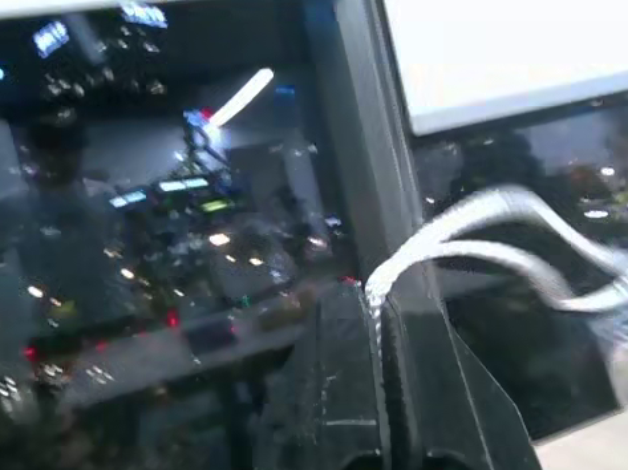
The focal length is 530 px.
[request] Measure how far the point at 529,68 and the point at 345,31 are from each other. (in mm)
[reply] 301
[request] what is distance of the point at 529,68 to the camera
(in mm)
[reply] 833
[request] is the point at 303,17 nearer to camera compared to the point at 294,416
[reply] no
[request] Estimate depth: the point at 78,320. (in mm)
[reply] 789
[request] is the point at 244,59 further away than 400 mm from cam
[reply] yes
